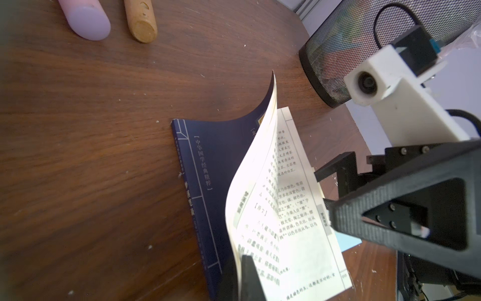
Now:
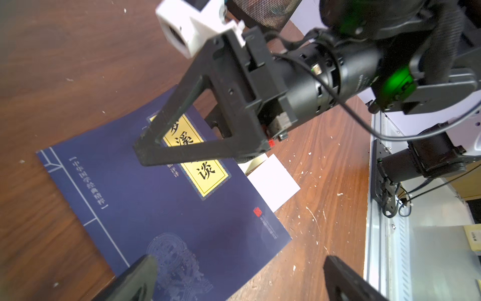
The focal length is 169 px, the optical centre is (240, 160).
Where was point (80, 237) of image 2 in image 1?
[182, 208]
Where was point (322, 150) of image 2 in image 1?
hidden
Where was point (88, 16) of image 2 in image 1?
[222, 38]
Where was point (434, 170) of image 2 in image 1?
[469, 286]
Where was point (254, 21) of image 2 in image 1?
[324, 90]
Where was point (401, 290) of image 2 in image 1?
out of view
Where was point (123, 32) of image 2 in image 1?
[240, 59]
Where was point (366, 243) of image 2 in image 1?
out of view
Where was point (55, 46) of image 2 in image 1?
[200, 49]
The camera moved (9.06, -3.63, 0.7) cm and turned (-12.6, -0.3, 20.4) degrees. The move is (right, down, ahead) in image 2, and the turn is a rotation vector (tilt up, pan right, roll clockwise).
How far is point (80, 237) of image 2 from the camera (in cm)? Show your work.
In image 1: (182, 208)
Lens distortion: small, but non-square pixels can throw off triangulation
Depth ~ 13.2 cm
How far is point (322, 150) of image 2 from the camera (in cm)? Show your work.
In image 1: hidden, so can't triangulate
Depth ~ 33.2 cm
